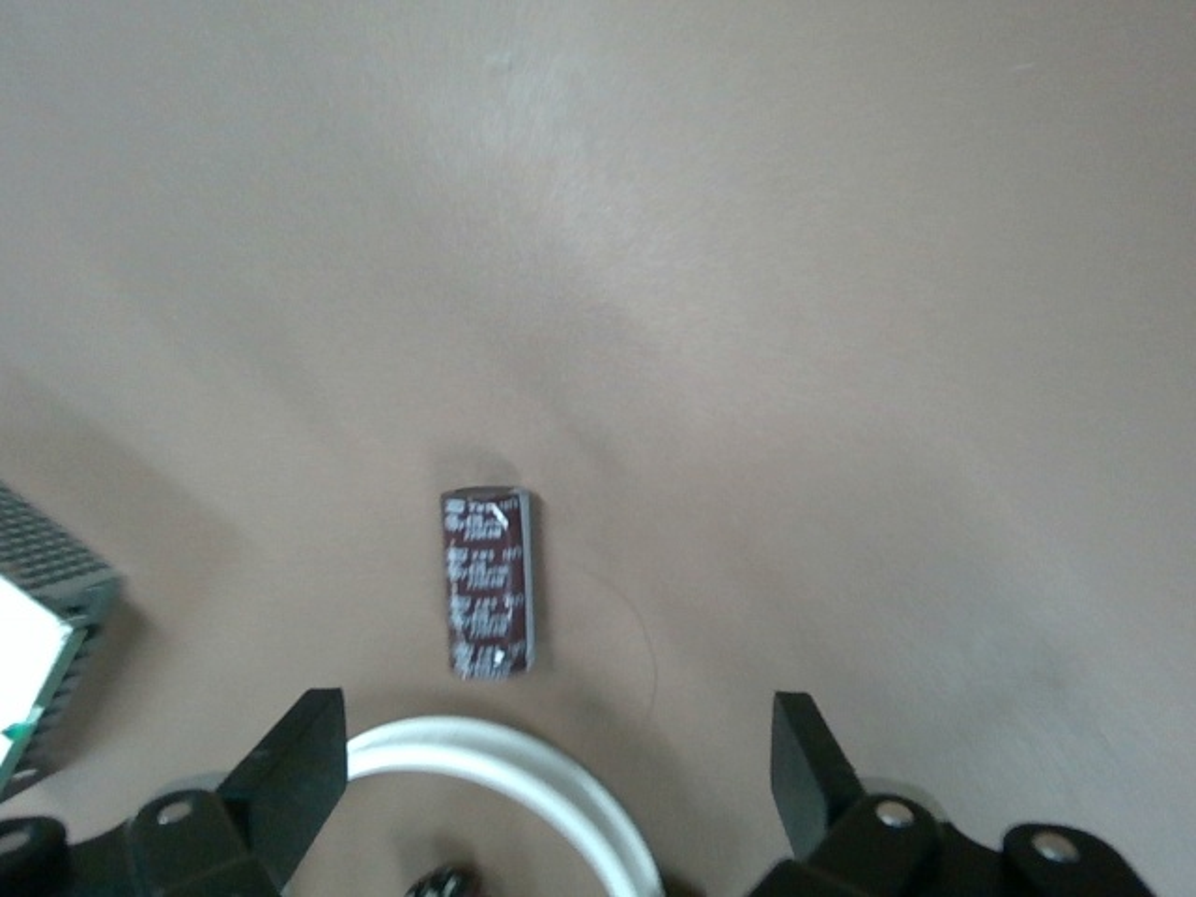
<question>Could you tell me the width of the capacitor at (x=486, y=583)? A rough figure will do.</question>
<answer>3 centimetres</answer>
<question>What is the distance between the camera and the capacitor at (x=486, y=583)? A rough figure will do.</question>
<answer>24 centimetres</answer>
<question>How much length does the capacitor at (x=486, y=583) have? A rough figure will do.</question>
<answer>6 centimetres</answer>
